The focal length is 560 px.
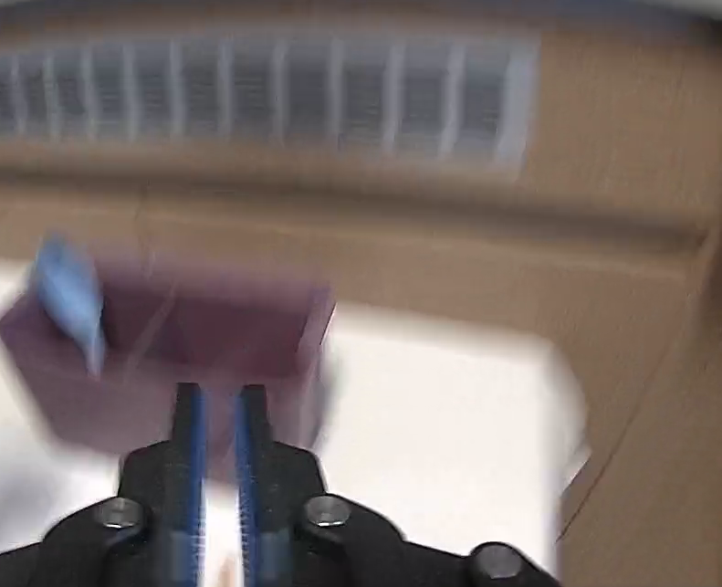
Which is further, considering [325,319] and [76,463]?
[76,463]

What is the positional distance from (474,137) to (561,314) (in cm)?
15.1

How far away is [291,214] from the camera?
405 mm

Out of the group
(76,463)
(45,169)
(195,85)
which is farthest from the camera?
(45,169)

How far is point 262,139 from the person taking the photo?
36.6cm

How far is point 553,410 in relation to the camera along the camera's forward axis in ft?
1.247

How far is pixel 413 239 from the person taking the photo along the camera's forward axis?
1.295 ft

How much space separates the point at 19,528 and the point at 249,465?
0.276 m

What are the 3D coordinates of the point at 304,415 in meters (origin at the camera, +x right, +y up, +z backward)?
(-0.026, -0.060, -0.271)

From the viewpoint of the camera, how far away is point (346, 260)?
414mm

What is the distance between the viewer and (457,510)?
0.316 m

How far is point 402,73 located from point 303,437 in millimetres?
220

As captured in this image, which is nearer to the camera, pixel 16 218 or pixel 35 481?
pixel 35 481

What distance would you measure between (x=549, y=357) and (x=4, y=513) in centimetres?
40.4

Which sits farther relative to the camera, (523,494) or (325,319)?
(523,494)

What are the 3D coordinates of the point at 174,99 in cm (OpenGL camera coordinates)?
(-12.5, 13.5, -35.6)

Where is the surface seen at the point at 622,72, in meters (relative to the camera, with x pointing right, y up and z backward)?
(0.169, 0.128, -0.303)

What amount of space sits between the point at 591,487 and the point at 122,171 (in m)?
0.524

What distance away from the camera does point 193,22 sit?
1.059 feet

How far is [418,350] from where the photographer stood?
0.423 meters

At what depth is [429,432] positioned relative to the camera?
0.363 metres

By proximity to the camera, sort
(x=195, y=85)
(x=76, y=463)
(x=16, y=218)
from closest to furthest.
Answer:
(x=76, y=463) < (x=195, y=85) < (x=16, y=218)

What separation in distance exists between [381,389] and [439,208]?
0.426 ft
